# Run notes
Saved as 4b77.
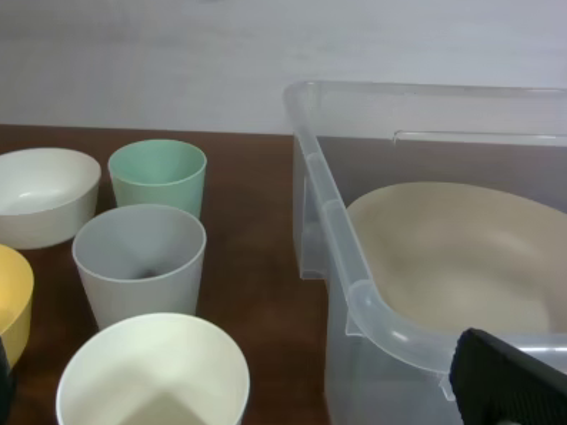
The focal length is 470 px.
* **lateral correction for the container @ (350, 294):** Right
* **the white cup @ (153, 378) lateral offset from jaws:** 0.042 meters to the left
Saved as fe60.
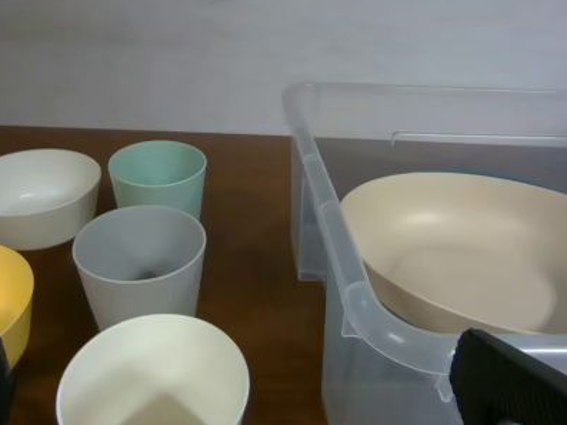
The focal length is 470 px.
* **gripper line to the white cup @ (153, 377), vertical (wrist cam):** 0.112 meters down
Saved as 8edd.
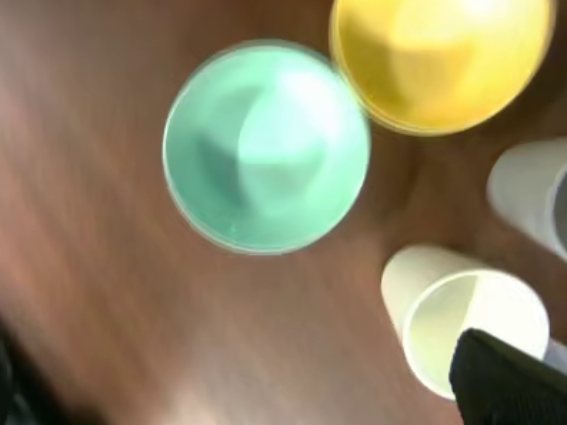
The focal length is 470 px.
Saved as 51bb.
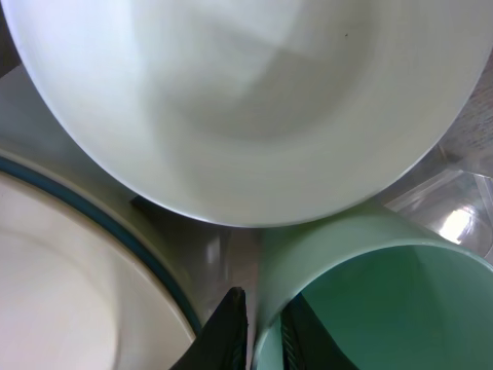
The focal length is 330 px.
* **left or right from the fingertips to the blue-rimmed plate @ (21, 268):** Left
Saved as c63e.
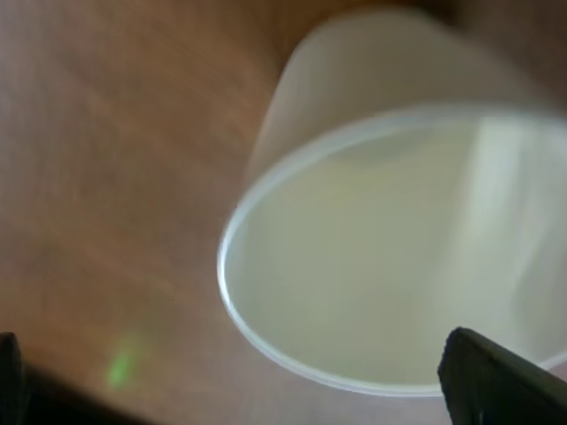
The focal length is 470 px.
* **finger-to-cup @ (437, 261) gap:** 0.064 meters
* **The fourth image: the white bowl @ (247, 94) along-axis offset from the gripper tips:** 0.061 meters
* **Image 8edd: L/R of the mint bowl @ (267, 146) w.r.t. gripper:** Right
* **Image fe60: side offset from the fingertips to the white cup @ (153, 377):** 0.041 meters to the left
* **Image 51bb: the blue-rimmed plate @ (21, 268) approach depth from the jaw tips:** 0.039 meters
